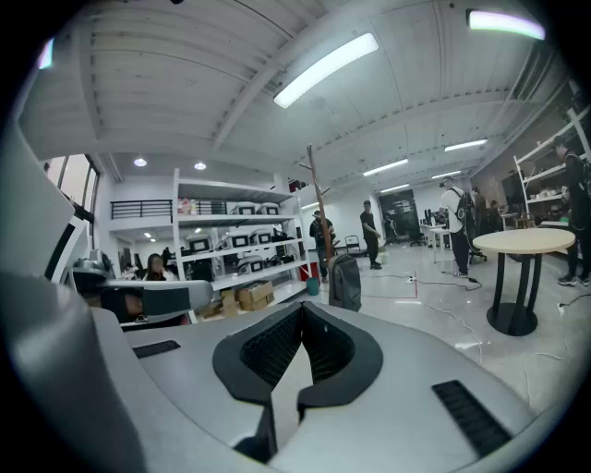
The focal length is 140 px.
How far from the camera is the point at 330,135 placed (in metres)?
2.30

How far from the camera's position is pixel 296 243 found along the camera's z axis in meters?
2.98

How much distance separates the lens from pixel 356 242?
190.25 inches

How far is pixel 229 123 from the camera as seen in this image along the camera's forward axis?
4.684 ft

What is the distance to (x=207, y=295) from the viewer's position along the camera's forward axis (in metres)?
0.12

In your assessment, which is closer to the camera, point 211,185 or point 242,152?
point 211,185

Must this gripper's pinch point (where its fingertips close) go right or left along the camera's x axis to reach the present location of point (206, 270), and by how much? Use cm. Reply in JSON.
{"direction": "left", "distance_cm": 117.2}

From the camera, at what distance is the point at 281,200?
272.1 centimetres

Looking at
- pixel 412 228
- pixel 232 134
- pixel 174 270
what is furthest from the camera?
pixel 412 228

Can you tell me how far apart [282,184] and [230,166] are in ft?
3.91

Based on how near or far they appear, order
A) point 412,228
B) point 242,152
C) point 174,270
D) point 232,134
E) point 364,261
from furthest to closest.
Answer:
point 412,228 → point 364,261 → point 242,152 → point 232,134 → point 174,270

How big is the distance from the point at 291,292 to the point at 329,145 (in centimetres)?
293.4

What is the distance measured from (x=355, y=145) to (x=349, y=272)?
3013 millimetres

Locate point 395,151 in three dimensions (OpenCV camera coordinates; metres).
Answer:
(2.439, -2.198, 2.880)

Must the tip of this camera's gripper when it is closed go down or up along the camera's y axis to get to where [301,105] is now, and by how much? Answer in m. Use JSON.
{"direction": "up", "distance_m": 1.892}

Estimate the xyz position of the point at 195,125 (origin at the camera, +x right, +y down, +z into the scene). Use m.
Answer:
(-1.539, -1.603, 1.404)

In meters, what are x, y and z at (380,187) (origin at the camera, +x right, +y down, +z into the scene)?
(3.179, -1.952, 4.988)

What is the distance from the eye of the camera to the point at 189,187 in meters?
1.35

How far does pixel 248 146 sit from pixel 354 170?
3.20m

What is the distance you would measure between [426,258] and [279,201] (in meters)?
3.84

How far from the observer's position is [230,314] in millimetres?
1475

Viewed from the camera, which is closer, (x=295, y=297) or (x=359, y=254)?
(x=295, y=297)

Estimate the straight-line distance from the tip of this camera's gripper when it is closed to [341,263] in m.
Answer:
0.80

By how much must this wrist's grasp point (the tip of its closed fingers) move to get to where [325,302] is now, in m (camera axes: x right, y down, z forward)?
(0.373, 0.968, 1.887)

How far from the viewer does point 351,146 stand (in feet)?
8.88

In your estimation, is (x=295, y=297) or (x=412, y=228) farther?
(x=412, y=228)

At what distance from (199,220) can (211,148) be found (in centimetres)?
148.6
